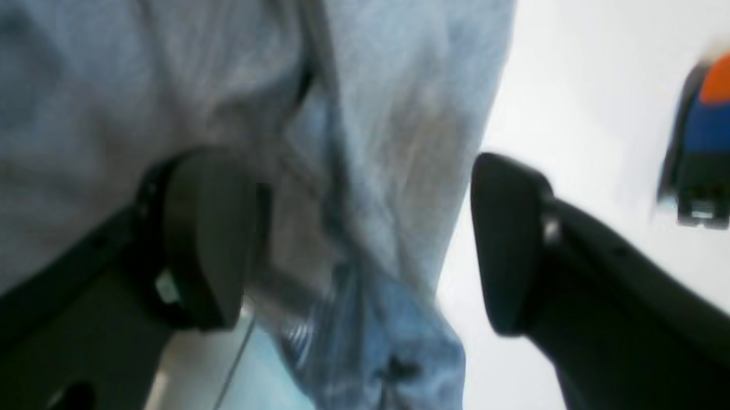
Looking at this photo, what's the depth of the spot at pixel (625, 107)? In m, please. 0.218
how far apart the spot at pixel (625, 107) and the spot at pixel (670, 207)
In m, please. 0.064
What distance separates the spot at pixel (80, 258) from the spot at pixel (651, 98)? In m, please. 0.253
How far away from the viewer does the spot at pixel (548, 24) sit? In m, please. 0.202
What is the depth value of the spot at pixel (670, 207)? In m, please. 0.235
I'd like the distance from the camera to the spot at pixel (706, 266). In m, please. 0.248
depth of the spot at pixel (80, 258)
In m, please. 0.069
